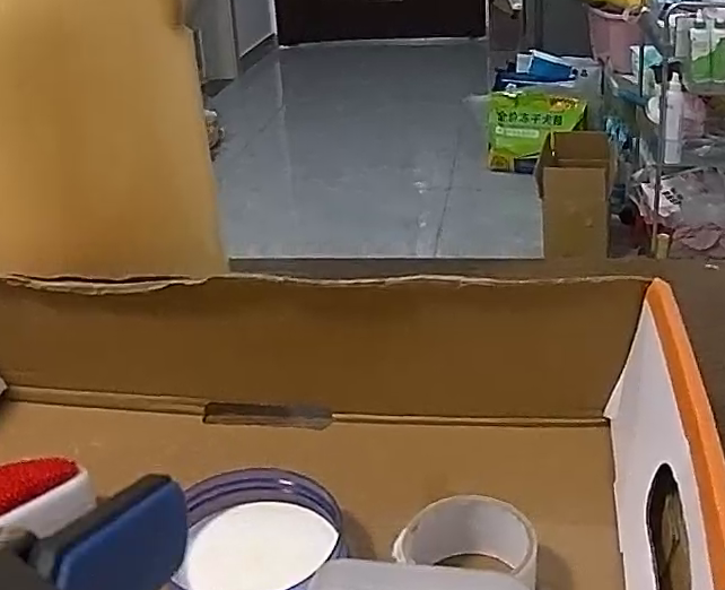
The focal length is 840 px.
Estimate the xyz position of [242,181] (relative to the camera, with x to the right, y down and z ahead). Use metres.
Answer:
(-0.418, -0.387, 2.868)

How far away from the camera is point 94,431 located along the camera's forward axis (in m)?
0.363

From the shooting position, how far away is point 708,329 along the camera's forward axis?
15.56 inches

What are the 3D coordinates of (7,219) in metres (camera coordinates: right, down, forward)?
(-0.168, -0.034, 0.371)

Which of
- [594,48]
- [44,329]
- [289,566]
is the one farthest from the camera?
[594,48]

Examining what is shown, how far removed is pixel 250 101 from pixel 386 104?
0.650m

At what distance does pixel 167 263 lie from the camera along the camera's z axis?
0.398 meters

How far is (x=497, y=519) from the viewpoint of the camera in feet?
0.875

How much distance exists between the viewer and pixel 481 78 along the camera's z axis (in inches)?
147.01

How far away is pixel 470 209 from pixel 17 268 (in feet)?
7.140

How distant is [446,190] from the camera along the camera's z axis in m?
2.620

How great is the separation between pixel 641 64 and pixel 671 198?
397mm

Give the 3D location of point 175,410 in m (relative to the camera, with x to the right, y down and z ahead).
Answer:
(-0.084, 0.052, 0.369)

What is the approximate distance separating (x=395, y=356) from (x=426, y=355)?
0.012 meters

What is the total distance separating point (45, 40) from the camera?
33.4cm

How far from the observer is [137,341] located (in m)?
0.360

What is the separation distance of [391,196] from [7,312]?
2303 mm

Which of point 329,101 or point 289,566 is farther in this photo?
point 329,101

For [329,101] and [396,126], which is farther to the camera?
[329,101]

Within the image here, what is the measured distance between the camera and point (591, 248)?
6.561 ft

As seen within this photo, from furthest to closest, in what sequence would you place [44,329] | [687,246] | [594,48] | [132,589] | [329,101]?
[329,101]
[594,48]
[687,246]
[44,329]
[132,589]

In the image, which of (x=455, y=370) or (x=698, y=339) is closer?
(x=455, y=370)

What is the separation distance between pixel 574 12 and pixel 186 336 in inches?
101.83
